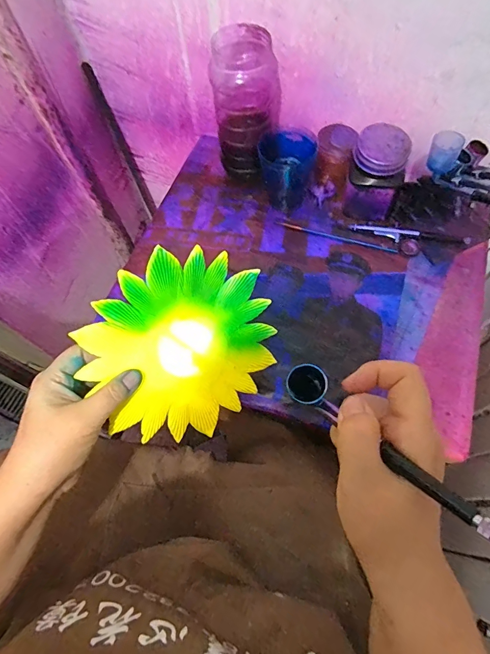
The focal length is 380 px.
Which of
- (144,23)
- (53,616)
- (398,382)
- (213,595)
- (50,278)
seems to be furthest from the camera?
(50,278)

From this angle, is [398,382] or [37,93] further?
[37,93]

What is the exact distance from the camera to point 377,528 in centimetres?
19.6

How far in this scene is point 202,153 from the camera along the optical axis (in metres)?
0.566

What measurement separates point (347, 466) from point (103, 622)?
0.208 meters

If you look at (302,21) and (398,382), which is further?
(302,21)

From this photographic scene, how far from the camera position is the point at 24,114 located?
0.492 m

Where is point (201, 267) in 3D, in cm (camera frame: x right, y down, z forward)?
(-3.6, -5.0, 31.7)

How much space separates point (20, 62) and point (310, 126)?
35.5 centimetres

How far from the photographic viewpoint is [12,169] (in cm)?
50.1

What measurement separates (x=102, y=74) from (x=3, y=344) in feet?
1.434

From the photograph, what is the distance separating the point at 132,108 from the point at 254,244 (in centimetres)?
32.7

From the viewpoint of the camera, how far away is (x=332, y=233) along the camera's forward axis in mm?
507

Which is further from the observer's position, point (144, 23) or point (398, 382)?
point (144, 23)

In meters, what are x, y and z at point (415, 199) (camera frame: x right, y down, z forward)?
(0.221, -0.166, 0.493)

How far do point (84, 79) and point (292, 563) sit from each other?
705 millimetres

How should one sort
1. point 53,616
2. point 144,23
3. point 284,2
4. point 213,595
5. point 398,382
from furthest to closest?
1. point 144,23
2. point 284,2
3. point 213,595
4. point 53,616
5. point 398,382

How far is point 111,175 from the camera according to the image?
70.3cm

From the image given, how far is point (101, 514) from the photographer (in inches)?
16.65

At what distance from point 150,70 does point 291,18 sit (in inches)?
8.64

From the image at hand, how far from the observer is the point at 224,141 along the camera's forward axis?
1.725 feet

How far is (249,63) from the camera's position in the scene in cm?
43.4

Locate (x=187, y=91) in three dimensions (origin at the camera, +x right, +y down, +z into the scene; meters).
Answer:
(-0.082, -0.339, 0.546)
